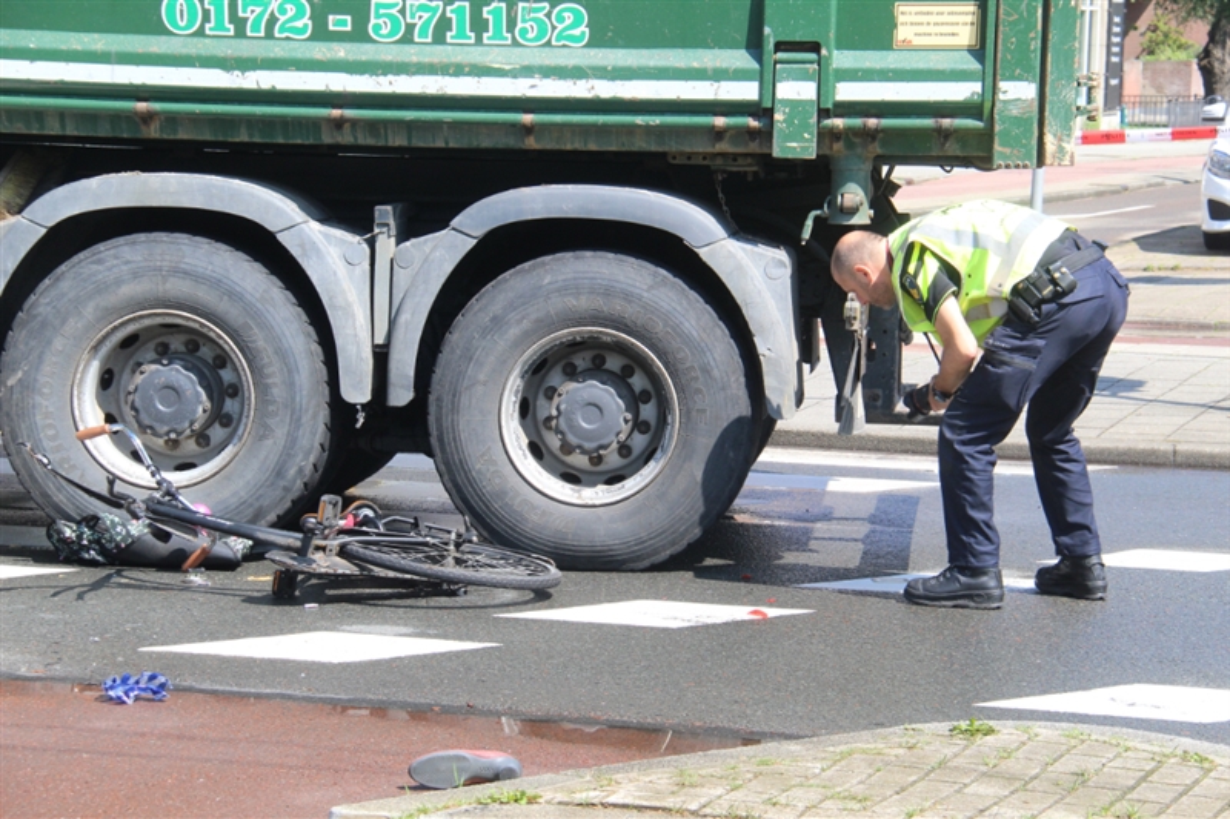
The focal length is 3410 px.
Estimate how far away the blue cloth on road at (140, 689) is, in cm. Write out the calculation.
Edges: (102, 691), (170, 683)
Physical size: about 19.3 cm
Apparent size = sqrt((170 - 102)^2 + (691 - 683)^2) = 68 px
Distance = focal length * physical size / apparent size = 3410 * 19.3 / 68 = 967.8 cm
